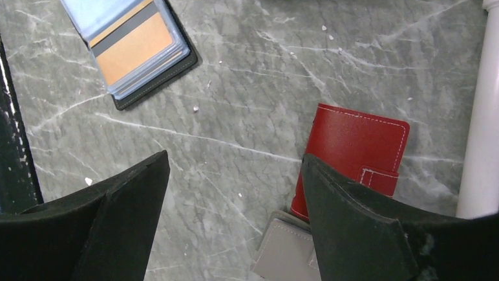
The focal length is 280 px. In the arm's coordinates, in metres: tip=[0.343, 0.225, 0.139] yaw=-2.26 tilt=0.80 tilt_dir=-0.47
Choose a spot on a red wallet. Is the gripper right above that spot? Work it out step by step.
Red wallet: at (360, 148)
Where the gripper would land: (268, 131)
Error right in the image ~ 0.081 m
Error up in the image ~ -0.009 m
Image right, in the arm's axes = (cos(yaw), sin(yaw)) = (cos(-2.26), sin(-2.26)) = (-0.636, -0.772)
Image up, in the arm's axes = (-sin(yaw), cos(yaw)) = (0.772, -0.636)
Move = error right * image right + error up * image up = 0.081 * (-0.636, -0.772) + (-0.009) * (0.772, -0.636) = (-0.058, -0.057) m
Goal = tip + move = (0.343, 0.225) + (-0.058, -0.057) = (0.285, 0.168) m
Distance to move = sqrt((-0.058)**2 + (-0.057)**2) = 0.081 m
Lined up (within 0.02 m)? 0.081 >= 0.02, so no
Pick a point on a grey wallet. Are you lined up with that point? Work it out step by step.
Grey wallet: at (284, 254)
Where the gripper would land: (268, 131)
Error right in the image ~ 0.021 m
Error up in the image ~ -0.104 m
Image right, in the arm's axes = (cos(yaw), sin(yaw)) = (cos(-2.26), sin(-2.26)) = (-0.636, -0.772)
Image up, in the arm's axes = (-sin(yaw), cos(yaw)) = (0.772, -0.636)
Move = error right * image right + error up * image up = 0.021 * (-0.636, -0.772) + (-0.104) * (0.772, -0.636) = (-0.094, 0.050) m
Goal = tip + move = (0.343, 0.225) + (-0.094, 0.050) = (0.249, 0.275) m
Distance to move = sqrt((-0.094)**2 + 0.050**2) = 0.106 m
Lined up (within 0.02 m)? 0.106 >= 0.02, so no
